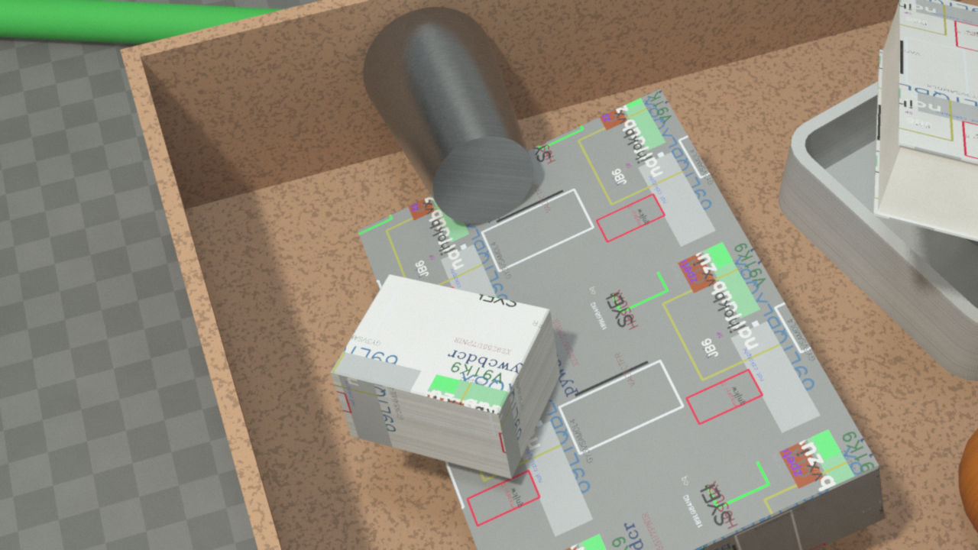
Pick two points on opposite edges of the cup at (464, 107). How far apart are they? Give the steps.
True size ~ 5.9 cm
Edge pixels: (401, 148), (503, 83)
Size in the image = sqrt((503 - 401)**2 + (148 - 83)**2) = 121 px
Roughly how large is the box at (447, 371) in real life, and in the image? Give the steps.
True size ~ 8.9 cm
Edge pixels: (347, 345), (547, 398)
Size in the image = sqrt((547 - 347)**2 + (398 - 345)**2) = 207 px
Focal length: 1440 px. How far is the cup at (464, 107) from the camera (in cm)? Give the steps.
Depth = focal length * true size / size in the image = 1440 * 5.9 / 121 = 70.2 cm
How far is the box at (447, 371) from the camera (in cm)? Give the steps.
Depth = focal length * true size / size in the image = 1440 * 8.9 / 207 = 61.9 cm
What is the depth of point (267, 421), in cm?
70.9
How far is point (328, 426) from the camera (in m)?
0.706
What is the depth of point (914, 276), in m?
0.705
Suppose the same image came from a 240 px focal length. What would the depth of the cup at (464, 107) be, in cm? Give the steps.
Depth = focal length * true size / size in the image = 240 * 5.9 / 121 = 11.7 cm
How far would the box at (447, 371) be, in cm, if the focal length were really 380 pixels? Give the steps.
Depth = focal length * true size / size in the image = 380 * 8.9 / 207 = 16.3 cm
